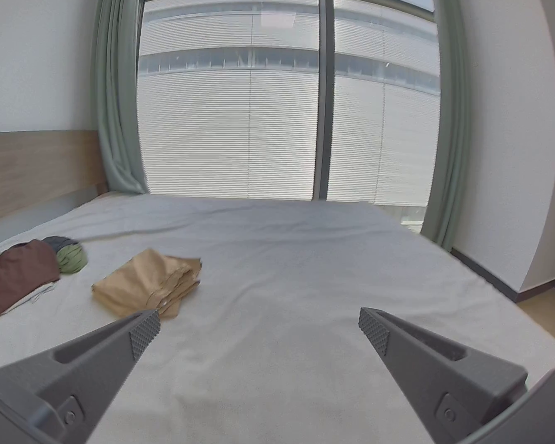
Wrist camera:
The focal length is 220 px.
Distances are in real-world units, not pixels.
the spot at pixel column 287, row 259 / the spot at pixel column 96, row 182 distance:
144.0 cm
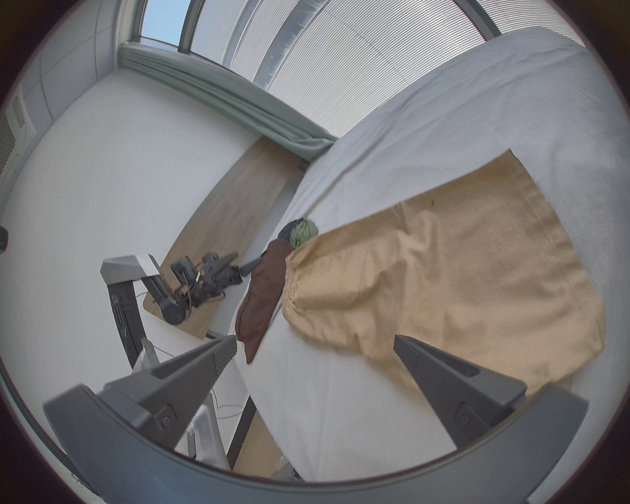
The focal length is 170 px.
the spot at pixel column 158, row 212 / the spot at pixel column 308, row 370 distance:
113.2 cm
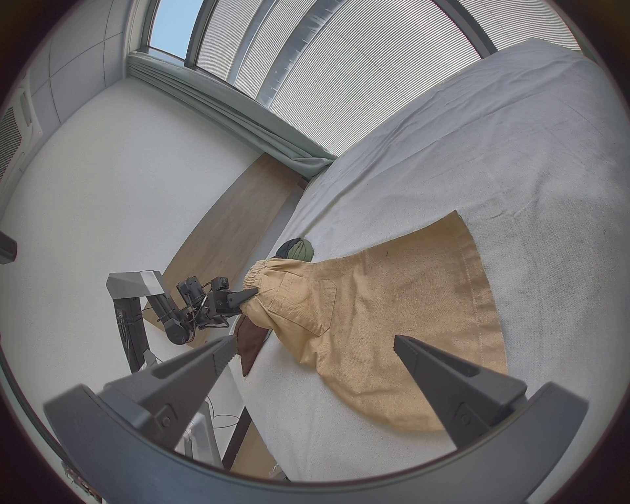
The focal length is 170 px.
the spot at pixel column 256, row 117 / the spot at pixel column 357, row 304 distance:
139.1 cm
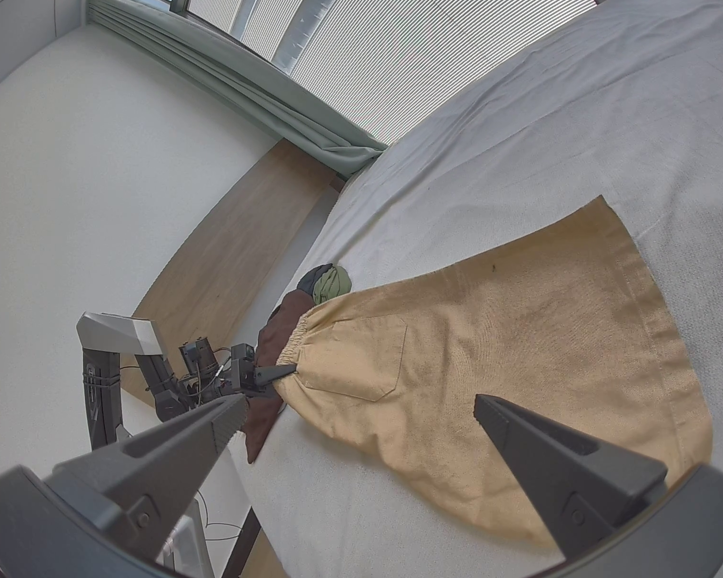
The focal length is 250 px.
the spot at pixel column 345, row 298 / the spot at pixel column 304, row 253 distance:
86.9 cm
